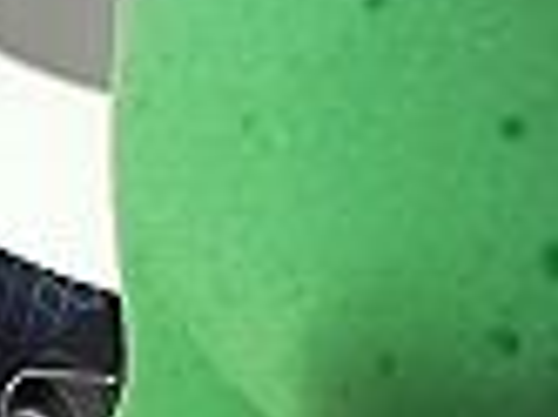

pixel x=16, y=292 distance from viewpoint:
0.95 metres
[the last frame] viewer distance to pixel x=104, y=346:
0.55 metres
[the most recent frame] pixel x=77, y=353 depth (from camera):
0.55 metres
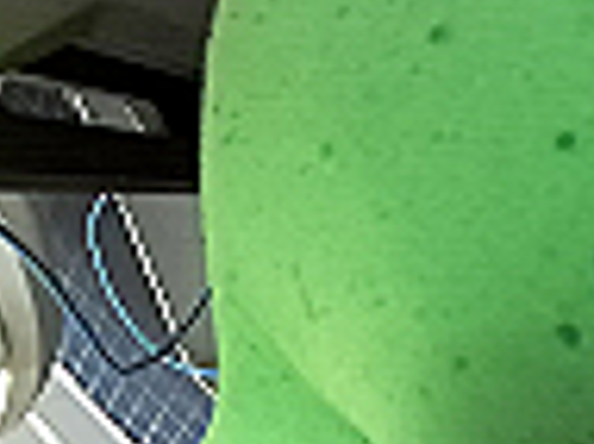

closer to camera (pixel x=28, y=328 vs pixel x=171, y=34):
pixel x=171, y=34
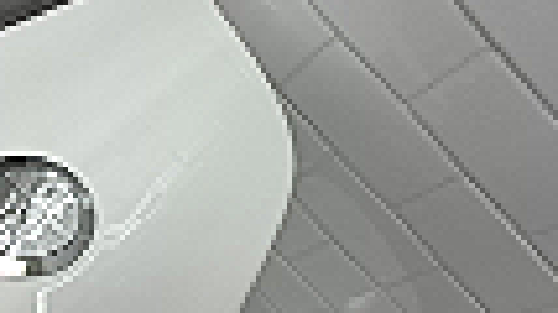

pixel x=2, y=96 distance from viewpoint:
0.22 metres
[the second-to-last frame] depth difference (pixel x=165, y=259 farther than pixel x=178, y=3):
0.37 metres
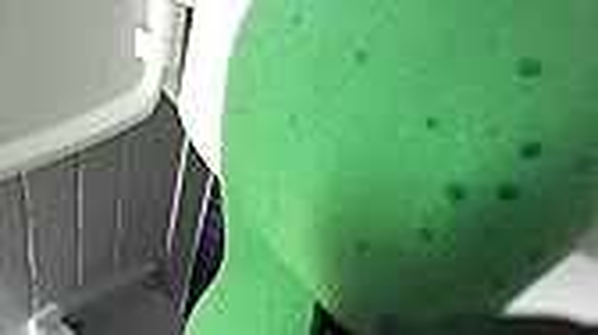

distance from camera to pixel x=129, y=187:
0.64 metres
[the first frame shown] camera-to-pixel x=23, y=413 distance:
0.53 metres
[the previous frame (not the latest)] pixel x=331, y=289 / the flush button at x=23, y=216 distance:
0.39 metres
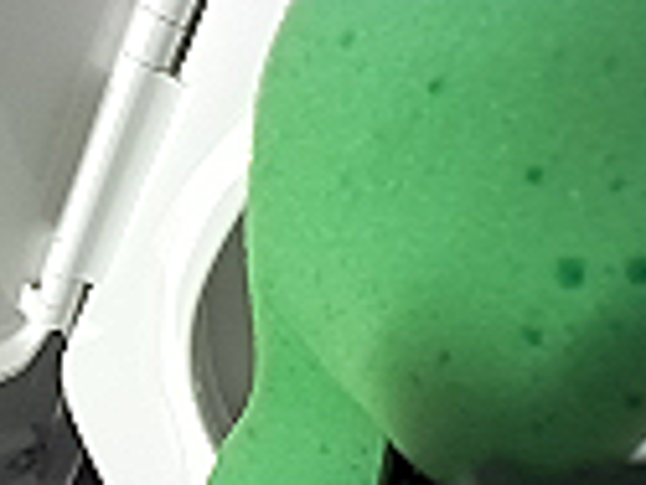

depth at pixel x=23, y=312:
0.28 metres
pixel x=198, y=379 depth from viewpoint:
0.26 metres
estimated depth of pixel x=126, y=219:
0.25 metres
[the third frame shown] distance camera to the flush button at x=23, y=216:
0.20 metres
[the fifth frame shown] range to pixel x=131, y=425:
0.28 metres
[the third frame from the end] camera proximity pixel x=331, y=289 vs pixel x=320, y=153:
pixel x=320, y=153
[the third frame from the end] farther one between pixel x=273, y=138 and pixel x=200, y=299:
pixel x=273, y=138
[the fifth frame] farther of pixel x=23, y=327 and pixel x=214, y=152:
pixel x=23, y=327
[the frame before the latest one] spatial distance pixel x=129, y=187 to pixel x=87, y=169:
0.11 metres
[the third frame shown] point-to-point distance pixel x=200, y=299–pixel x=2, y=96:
0.14 metres
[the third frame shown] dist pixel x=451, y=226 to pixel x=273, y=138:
0.19 metres
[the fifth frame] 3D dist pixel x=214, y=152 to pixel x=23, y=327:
0.18 metres
